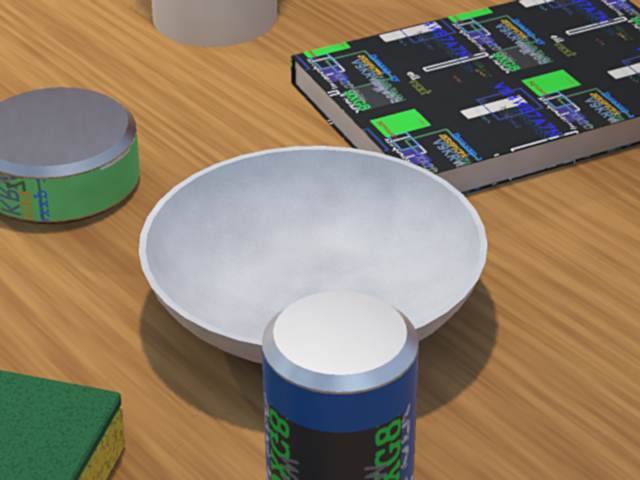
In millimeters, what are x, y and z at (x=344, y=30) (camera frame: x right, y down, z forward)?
(15, -126, 1020)

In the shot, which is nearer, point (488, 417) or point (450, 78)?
point (488, 417)

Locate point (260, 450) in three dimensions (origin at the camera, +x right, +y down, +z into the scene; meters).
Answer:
(-0.025, 0.090, 0.719)

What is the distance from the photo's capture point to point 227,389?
75.2 centimetres

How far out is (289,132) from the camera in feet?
3.039

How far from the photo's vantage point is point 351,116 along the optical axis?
35.56 inches

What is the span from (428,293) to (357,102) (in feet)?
0.529

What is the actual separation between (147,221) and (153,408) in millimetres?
96

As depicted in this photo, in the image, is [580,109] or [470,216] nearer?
[470,216]

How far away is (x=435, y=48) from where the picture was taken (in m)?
0.963

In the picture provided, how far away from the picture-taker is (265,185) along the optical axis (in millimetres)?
840

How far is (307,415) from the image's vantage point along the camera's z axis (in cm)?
56.1

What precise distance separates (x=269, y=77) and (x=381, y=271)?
0.202 m

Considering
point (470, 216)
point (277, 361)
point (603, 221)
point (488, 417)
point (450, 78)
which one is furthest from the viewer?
point (450, 78)

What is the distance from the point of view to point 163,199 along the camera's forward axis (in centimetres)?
80.5

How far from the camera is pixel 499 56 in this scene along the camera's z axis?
0.955 metres

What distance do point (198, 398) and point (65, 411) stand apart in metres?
0.072

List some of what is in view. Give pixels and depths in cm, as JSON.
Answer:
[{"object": "can", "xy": [65, 155], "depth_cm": 84.4}]
